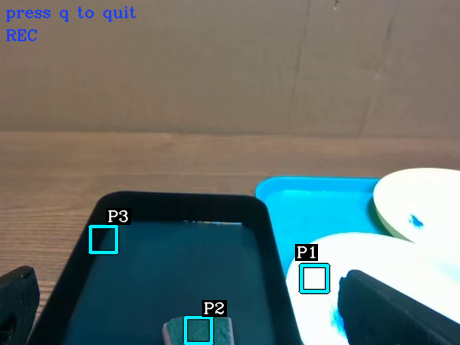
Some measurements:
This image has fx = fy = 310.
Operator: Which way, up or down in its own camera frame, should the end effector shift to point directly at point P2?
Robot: down
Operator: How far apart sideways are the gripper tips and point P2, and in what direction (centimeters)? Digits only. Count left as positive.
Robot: -0.7
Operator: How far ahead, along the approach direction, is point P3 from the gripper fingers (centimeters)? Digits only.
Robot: 20.6
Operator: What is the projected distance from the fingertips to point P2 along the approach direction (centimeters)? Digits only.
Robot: 8.2
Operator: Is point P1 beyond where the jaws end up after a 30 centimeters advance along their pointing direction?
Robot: No.
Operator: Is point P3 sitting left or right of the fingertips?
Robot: left
